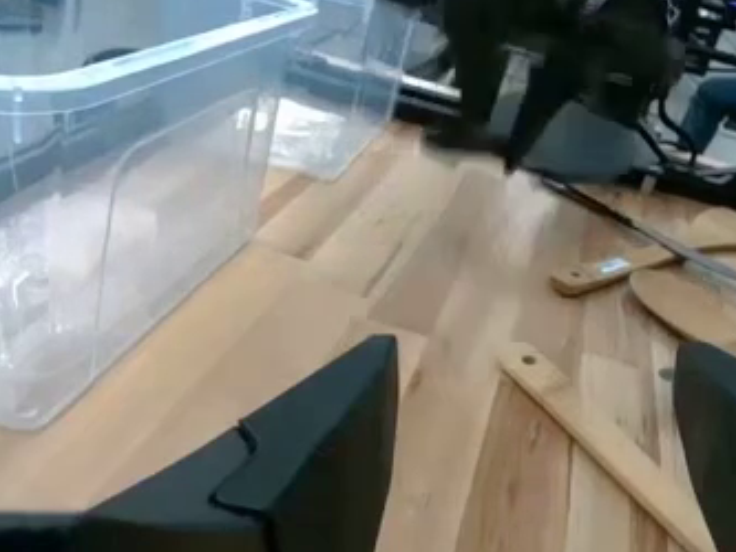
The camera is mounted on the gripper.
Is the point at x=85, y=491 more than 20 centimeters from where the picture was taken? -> yes
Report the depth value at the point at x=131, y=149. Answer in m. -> Estimated at 0.315 meters.
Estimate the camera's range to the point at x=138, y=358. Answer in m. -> The depth is 0.378 meters.
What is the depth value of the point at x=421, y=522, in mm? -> 312 millimeters from the camera.
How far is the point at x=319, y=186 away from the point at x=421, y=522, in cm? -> About 36.3 centimeters, straight-line.
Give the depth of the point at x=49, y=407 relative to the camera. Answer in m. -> It's 0.332 meters away.
